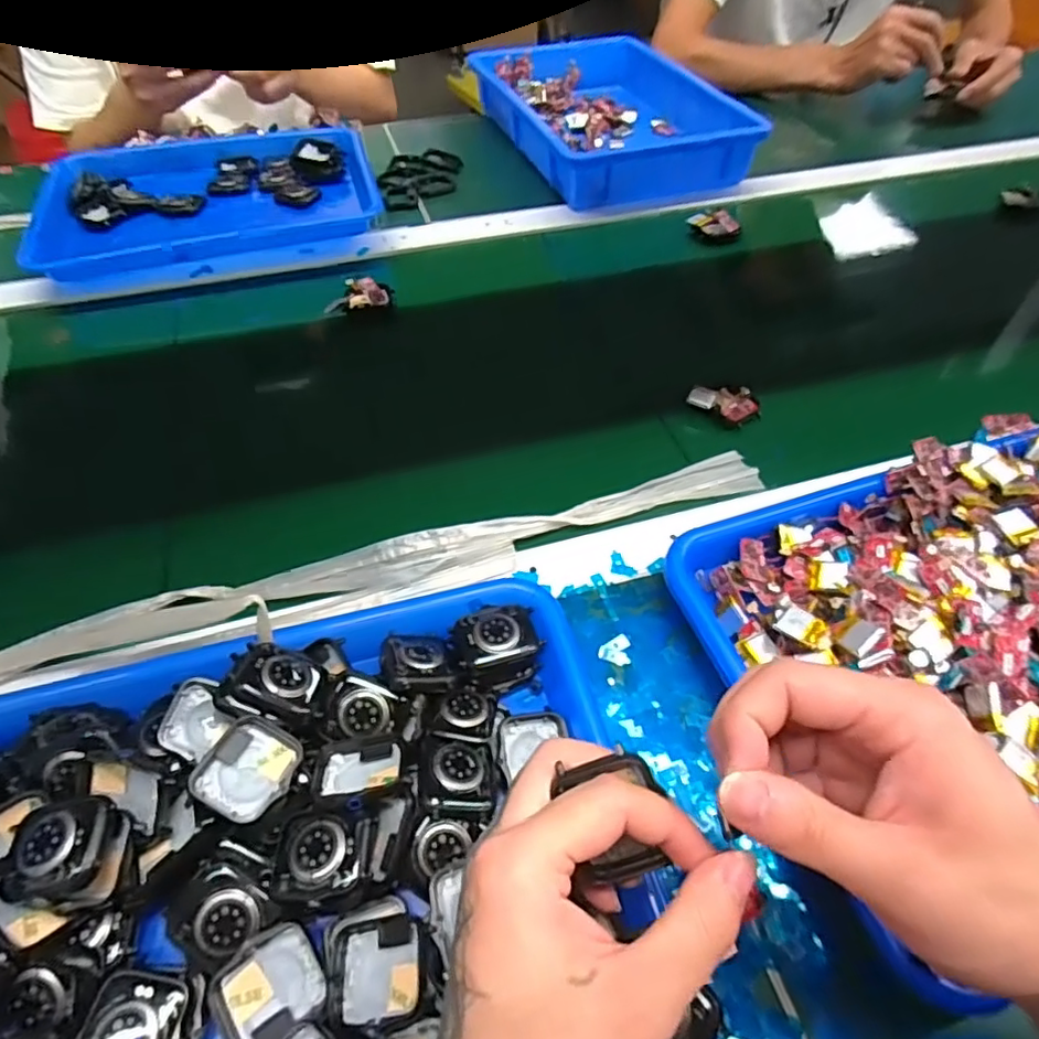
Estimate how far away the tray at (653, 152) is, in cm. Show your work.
Edge pixels: (513, 145), (765, 117)
Actual size ≈ 32.7 cm
Apparent size = √((765 − 513)² + (145 − 117)²) = 254 px
Focal length ≈ 640 px
Distance = focal length × actual size / apparent size = 640 × 32.7 / 254 = 82.4 cm
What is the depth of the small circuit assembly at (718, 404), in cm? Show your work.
Edge pixels: (686, 404), (759, 405)
Actual size ≈ 5.9 cm
Apparent size = √((759 − 686)² + (405 − 404)²) = 73 px
Distance = focal length × actual size / apparent size = 640 × 5.9 / 73 = 51.7 cm
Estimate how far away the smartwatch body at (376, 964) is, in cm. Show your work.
Edge pixels: (376, 916), (376, 1031)
Actual size ≈ 4.8 cm
Apparent size = 1031 − 916 = 115 px
Distance = focal length × actual size / apparent size = 640 × 4.8 / 115 = 26.7 cm
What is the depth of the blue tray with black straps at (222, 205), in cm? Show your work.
Edge pixels: (22, 235), (374, 177)
Actual size ≈ 38.6 cm
Apparent size = √((374 − 22)² + (235 − 177)²) = 357 px
Distance = focal length × actual size / apparent size = 640 × 38.6 / 357 = 69.2 cm
